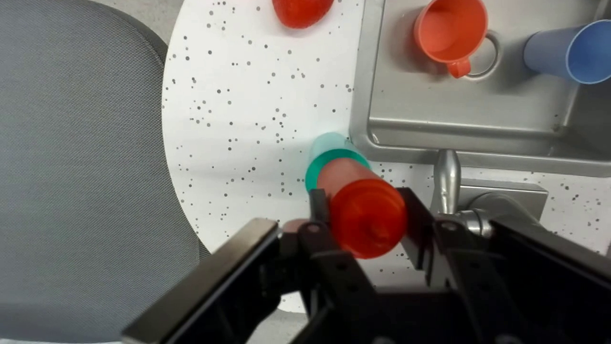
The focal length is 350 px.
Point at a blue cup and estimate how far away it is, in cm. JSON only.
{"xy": [567, 53], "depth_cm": 27.5}
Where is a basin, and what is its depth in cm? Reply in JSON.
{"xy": [522, 121], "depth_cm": 35.7}
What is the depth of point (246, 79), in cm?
29.0
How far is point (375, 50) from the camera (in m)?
0.27
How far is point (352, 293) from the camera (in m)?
0.09
